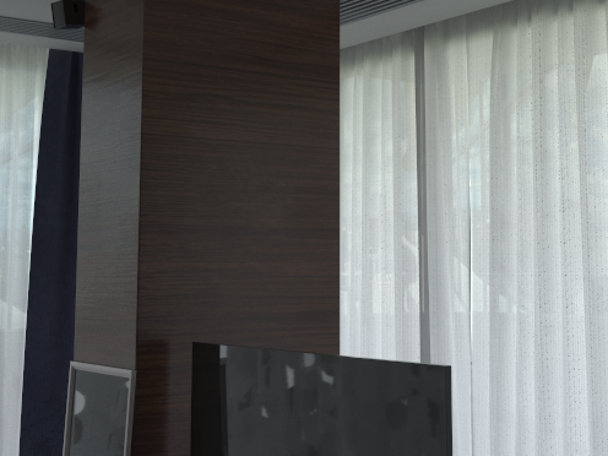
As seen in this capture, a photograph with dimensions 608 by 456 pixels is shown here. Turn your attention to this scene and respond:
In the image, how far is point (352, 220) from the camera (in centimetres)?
512

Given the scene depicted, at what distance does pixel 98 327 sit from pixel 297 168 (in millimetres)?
869

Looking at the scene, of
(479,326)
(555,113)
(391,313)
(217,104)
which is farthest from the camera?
(391,313)

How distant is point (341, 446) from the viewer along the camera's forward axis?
2.86 meters

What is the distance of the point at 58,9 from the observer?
158 inches

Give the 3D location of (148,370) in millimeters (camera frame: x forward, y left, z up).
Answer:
(3560, 489, -449)

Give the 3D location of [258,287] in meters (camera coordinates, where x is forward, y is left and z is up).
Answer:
(3.79, 0.16, -0.20)

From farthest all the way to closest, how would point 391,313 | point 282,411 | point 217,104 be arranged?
point 391,313
point 217,104
point 282,411

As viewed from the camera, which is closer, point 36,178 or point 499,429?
point 499,429

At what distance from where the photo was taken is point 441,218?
15.1 ft

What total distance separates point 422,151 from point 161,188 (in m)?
1.50

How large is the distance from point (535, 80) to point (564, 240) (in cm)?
63

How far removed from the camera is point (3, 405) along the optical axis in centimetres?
502

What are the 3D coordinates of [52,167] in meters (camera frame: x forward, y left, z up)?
(5.13, 1.16, 0.29)

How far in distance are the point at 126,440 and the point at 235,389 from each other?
0.44 m

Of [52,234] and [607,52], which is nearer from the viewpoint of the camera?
[607,52]

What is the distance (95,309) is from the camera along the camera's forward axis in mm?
3816

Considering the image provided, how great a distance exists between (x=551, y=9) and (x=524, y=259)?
98 cm

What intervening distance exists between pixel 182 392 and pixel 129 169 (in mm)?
747

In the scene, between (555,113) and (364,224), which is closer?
(555,113)

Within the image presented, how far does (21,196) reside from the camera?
5080 millimetres

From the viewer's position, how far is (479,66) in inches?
174

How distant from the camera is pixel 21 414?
5.05 m
